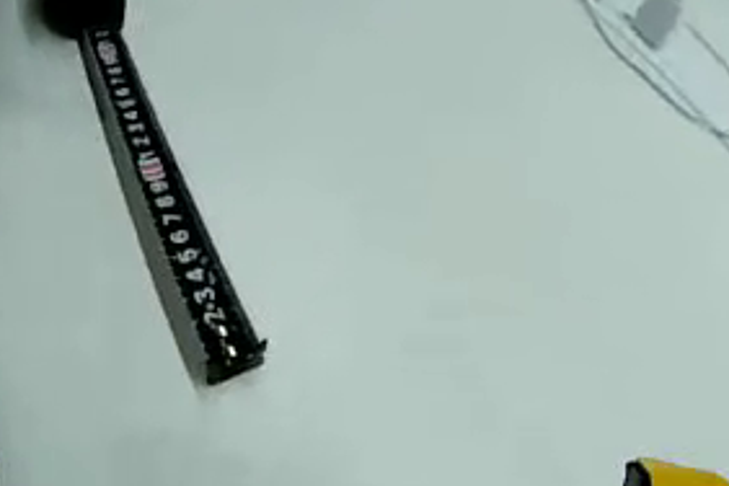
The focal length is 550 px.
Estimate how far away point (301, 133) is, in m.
0.279
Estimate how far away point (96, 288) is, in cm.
21.5
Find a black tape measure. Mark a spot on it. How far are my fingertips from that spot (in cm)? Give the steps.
Where the fingertips would meet: pixel (325, 445), depth ≈ 12.5 cm
Black tape measure: pixel (218, 339), depth ≈ 19.9 cm
Forward = object depth − fingertip depth = 19.9 − 12.5 = 7.4 cm
Right of the fingertips ≈ -3.8 cm
Down from the fingertips ≈ -0.7 cm
Distance = √(forward² + right² + down²) = √(7.4² + (-3.8)² + (-0.7)²) = 8.3 cm
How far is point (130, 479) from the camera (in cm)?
17.3
